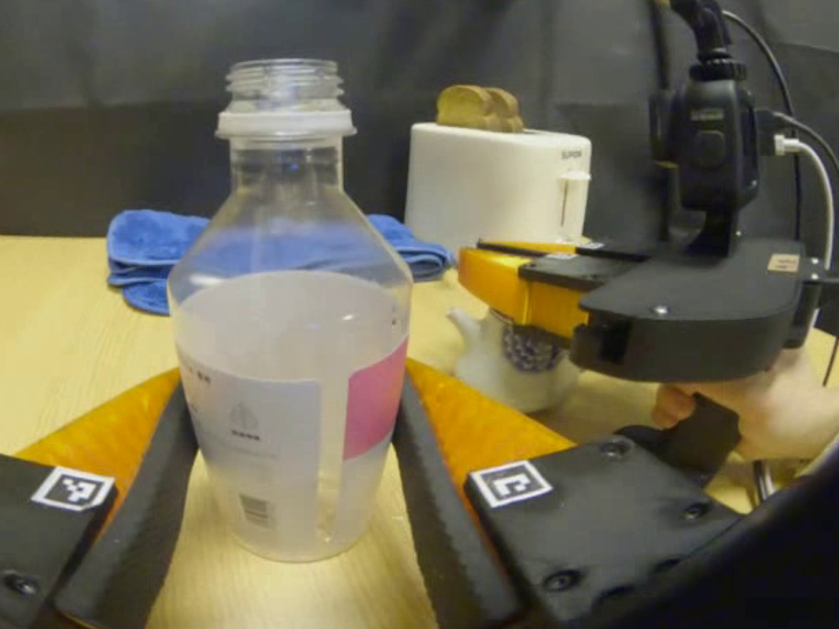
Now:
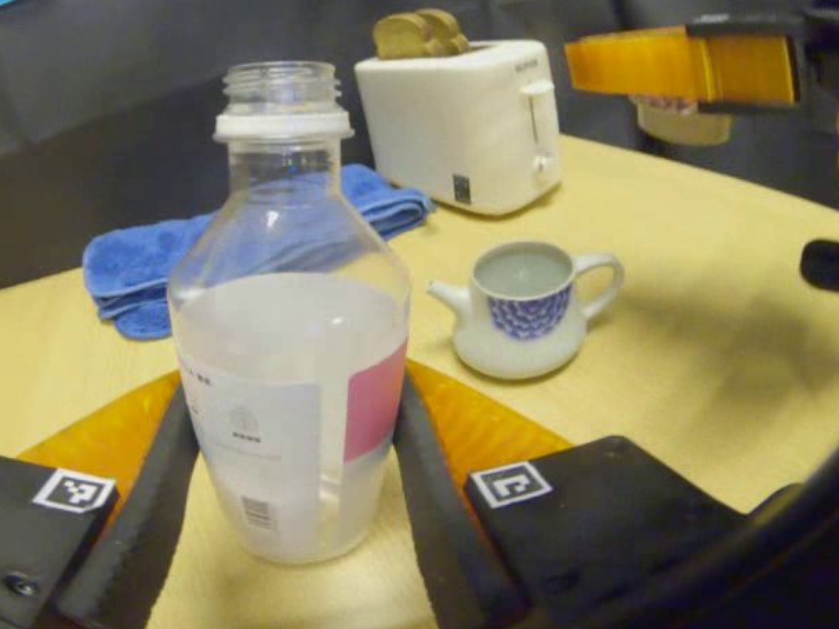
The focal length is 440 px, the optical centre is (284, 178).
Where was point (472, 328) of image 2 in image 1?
[478, 355]
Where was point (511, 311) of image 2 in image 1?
[519, 344]
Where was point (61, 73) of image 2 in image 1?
[150, 53]
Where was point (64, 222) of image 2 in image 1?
[104, 190]
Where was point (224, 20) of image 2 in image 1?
[312, 48]
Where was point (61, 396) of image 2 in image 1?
[46, 342]
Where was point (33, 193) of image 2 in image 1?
[80, 155]
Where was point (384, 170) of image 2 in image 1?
[412, 225]
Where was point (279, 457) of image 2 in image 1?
moved
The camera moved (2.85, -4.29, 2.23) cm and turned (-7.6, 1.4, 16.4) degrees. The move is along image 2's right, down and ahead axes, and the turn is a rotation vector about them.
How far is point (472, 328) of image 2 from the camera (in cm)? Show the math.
Match in image 1: (478, 355)
Lens distortion: too large to triangulate
Estimated depth ~ 20.8 cm
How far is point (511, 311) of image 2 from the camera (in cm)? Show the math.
Match in image 1: (519, 344)
Lens distortion: too large to triangulate
Estimated depth ~ 19.1 cm
